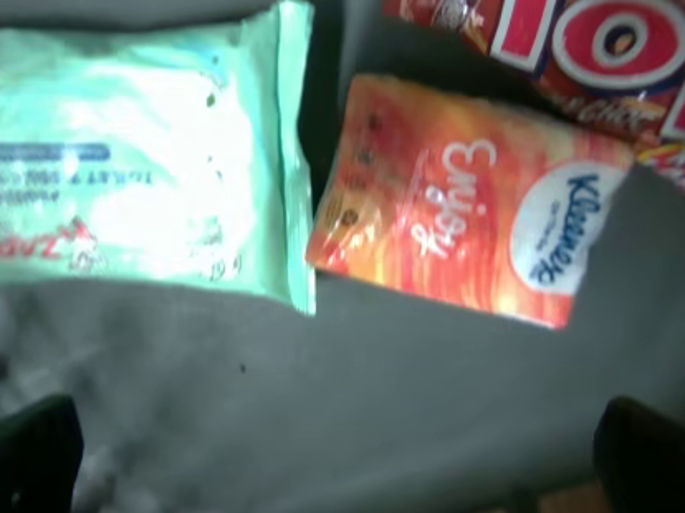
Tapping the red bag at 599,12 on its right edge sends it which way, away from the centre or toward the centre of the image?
Toward the centre.

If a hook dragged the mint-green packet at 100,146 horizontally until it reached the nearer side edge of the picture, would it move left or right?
Left.

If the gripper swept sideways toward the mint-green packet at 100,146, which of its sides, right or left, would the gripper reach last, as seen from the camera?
Left.

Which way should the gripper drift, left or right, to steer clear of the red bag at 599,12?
Left.

